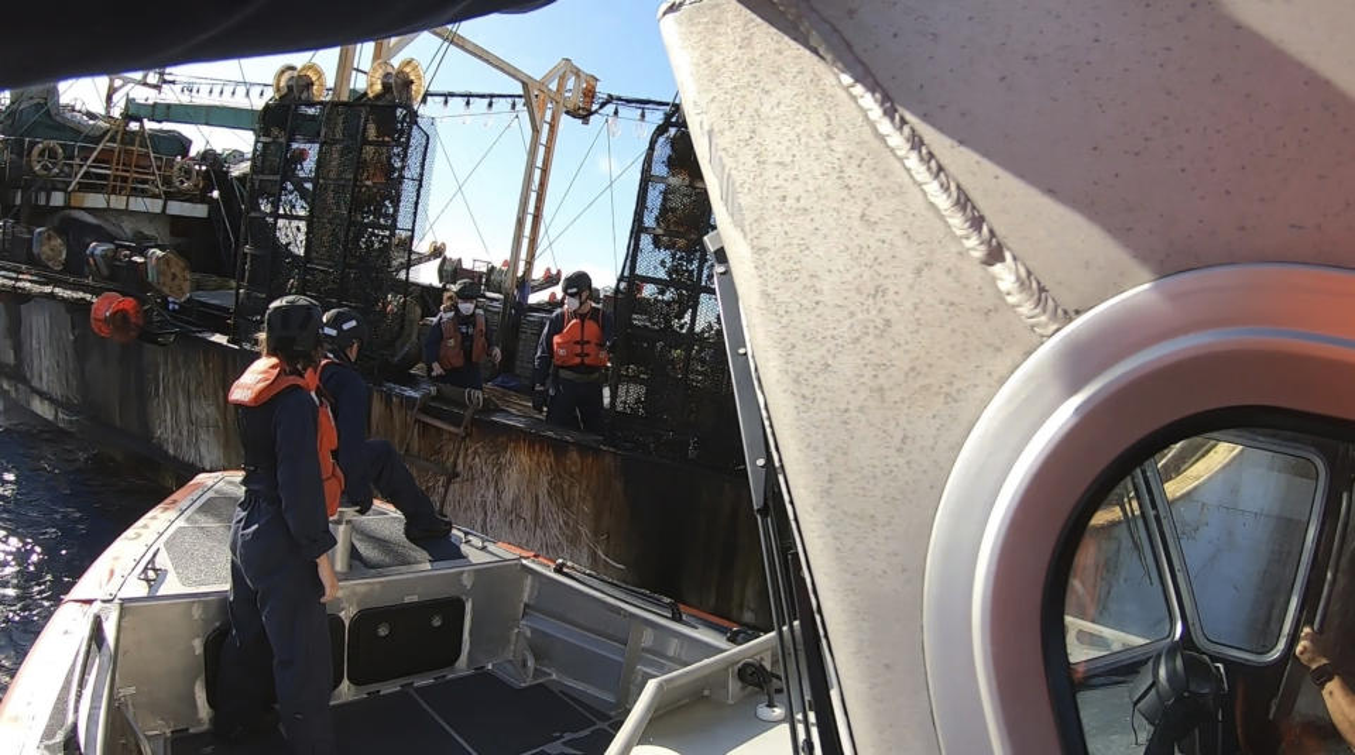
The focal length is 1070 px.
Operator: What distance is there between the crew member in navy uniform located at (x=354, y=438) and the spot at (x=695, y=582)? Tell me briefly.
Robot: Approximately 2.38 m.
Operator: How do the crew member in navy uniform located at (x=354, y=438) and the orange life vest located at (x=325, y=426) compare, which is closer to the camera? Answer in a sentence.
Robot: I'd say the orange life vest.
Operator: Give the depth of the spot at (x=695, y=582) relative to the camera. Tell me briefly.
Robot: Depth: 6.36 m.
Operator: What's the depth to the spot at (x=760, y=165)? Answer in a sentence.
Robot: I'd say 2.00 m.
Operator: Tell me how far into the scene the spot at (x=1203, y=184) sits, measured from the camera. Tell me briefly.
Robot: 1.77 m or so.
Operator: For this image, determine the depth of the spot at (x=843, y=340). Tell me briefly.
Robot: Looks like 1.93 m.
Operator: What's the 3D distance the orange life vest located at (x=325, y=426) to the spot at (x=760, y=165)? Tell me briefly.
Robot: Roughly 2.65 m in a straight line.
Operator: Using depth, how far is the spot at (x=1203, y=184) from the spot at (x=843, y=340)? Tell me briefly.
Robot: Close to 0.65 m.
